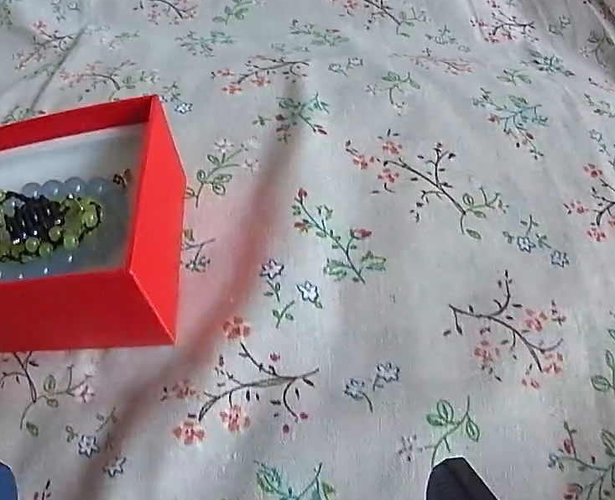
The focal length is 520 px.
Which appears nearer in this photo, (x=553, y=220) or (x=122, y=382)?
(x=122, y=382)

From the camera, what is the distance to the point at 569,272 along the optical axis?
224 millimetres

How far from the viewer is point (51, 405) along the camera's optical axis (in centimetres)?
18.7

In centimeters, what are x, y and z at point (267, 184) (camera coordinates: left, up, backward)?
(1.9, 3.3, -25.4)

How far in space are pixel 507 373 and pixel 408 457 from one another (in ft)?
0.18

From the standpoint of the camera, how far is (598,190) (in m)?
0.25

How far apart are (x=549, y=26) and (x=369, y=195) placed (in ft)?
0.85

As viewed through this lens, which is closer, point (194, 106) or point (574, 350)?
point (574, 350)

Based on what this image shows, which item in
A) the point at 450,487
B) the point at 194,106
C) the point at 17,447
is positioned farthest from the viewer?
the point at 194,106

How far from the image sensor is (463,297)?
0.714ft

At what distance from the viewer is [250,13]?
38.2 centimetres

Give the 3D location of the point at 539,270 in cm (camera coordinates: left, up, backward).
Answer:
(-10.9, -0.6, -22.5)

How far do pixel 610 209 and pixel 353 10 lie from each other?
244 mm

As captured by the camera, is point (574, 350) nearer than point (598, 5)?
Yes

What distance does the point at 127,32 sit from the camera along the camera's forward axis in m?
0.38

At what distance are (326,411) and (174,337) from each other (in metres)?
0.07

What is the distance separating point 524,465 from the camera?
0.575 feet

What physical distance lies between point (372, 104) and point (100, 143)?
5.95 inches

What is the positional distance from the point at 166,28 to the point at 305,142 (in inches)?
7.87

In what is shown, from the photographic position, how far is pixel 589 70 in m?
0.34

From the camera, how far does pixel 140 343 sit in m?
0.20

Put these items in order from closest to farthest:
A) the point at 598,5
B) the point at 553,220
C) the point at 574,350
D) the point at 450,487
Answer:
the point at 450,487 < the point at 574,350 < the point at 553,220 < the point at 598,5

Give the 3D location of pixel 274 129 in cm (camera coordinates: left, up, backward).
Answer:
(1.7, 6.6, -27.8)
